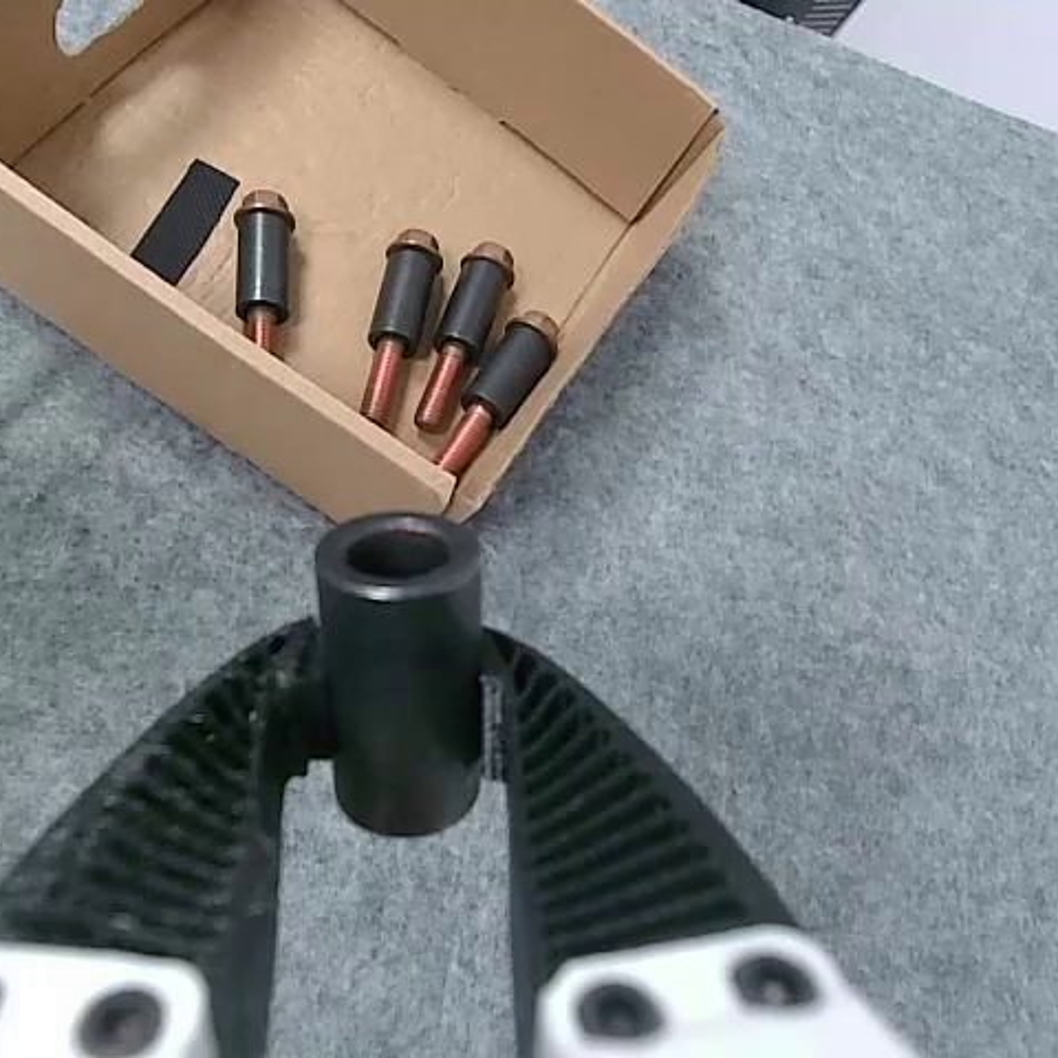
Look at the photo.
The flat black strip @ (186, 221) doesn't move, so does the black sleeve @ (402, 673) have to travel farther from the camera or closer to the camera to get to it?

farther

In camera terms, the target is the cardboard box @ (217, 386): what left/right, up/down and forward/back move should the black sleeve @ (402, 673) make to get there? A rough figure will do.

left: 64mm, up: 56mm and forward: 169mm

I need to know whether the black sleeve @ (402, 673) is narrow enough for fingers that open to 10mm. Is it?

no

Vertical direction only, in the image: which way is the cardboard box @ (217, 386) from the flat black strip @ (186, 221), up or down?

down

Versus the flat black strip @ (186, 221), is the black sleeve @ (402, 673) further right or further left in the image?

right

